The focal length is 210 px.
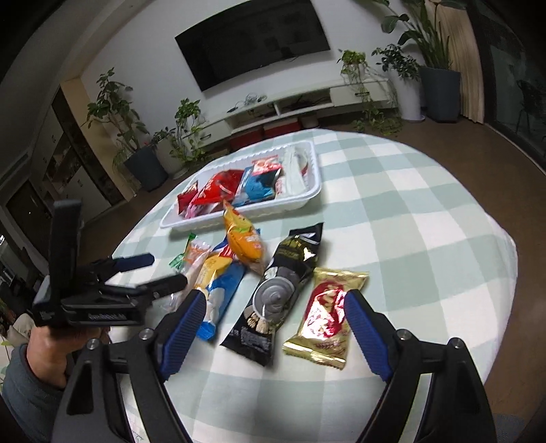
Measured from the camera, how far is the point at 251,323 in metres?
0.158

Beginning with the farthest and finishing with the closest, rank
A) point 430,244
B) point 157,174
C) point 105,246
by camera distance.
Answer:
point 157,174 > point 105,246 > point 430,244

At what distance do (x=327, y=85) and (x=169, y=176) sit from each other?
6.414ft

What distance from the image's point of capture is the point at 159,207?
0.475 m

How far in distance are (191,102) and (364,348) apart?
241.6 centimetres

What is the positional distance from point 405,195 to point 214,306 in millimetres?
260

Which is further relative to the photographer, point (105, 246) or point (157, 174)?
point (157, 174)

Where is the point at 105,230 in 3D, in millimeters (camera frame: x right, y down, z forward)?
(-2296, -84, 2175)

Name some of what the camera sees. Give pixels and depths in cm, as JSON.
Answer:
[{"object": "TV cabinet", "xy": [307, 102], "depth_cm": 164.5}, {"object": "gold-red pack", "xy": [328, 314], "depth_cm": 14.9}, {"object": "green-and-white checked cloth", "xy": [410, 211], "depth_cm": 20.7}, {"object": "black pack", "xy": [276, 293], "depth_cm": 16.8}]

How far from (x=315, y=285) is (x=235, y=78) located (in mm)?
2188

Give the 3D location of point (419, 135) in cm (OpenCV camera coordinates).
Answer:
(112.6, -77.9, 118.9)

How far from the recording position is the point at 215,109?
1840 mm

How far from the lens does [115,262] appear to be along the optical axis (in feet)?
0.665

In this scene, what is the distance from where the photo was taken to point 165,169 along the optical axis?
2.074 meters

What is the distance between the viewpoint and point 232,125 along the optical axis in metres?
1.791

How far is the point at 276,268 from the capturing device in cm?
18.5

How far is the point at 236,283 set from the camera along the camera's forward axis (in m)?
0.217

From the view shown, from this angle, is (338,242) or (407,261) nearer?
(407,261)
